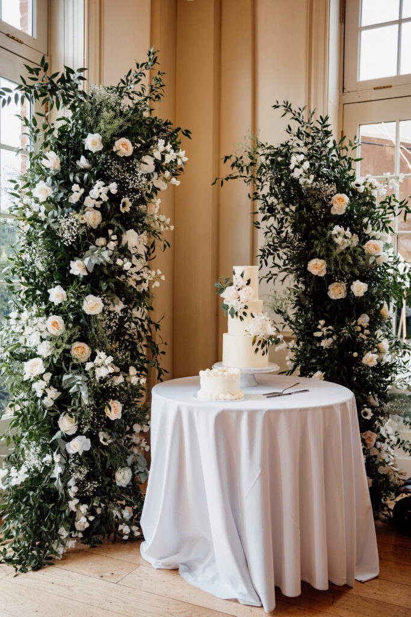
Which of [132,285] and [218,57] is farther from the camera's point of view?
[218,57]

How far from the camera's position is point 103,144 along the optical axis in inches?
99.8

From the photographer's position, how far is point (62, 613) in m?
2.09

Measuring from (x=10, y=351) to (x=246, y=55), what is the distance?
2.67m

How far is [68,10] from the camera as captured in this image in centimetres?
317

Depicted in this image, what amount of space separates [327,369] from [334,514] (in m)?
0.98

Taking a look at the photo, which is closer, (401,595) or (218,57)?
(401,595)

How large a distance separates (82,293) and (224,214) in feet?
5.62

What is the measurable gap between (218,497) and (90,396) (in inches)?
30.7

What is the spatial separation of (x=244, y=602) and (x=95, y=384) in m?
1.11

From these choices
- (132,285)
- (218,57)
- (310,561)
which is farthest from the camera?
(218,57)

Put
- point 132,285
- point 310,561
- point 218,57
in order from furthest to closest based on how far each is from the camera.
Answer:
point 218,57 → point 132,285 → point 310,561

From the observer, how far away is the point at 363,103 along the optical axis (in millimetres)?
3752

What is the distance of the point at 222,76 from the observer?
393 cm

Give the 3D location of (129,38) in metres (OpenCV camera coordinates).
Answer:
(-0.48, -1.70, 3.41)

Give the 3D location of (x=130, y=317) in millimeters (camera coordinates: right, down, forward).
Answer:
(-383, 47, 2752)

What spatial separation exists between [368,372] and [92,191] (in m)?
1.74

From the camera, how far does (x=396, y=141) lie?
3662mm

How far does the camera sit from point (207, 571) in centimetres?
230

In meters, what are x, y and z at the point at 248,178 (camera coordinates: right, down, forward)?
(0.29, -0.87, 3.62)

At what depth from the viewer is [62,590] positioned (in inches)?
89.2

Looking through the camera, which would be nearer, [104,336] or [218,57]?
[104,336]

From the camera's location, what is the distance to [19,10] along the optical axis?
9.95 ft
